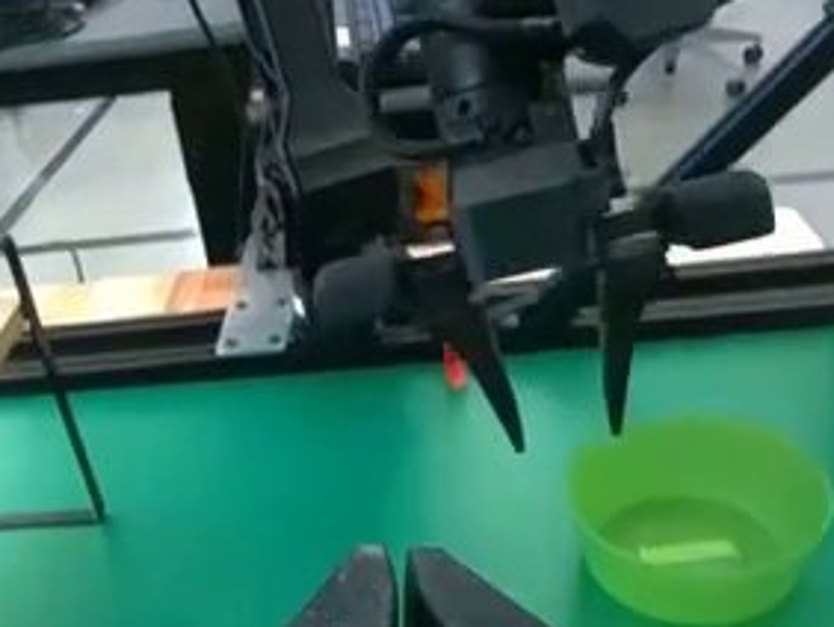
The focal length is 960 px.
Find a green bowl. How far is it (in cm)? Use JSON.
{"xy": [699, 489], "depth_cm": 50.1}
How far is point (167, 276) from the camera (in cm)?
82.3
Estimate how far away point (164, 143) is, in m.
3.583
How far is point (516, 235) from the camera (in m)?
0.358
